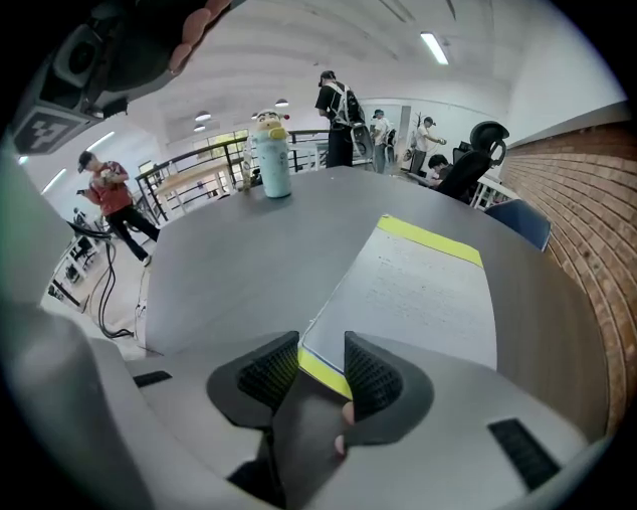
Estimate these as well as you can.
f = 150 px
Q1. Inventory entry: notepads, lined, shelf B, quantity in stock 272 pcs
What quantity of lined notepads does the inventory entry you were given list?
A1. 272 pcs

Q2. How far is the table located at column 228, row 261 from me, looking through this camera?
A2. 21.3 centimetres.

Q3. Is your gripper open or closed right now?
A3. Your gripper is open, with a gap between its two jaws.

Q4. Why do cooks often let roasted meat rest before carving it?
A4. Resting lets the juices settle back into the meat, so less runs out when it is cut.

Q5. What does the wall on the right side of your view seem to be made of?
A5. It seems to be made of bricks.

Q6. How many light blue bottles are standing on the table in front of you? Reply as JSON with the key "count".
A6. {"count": 1}

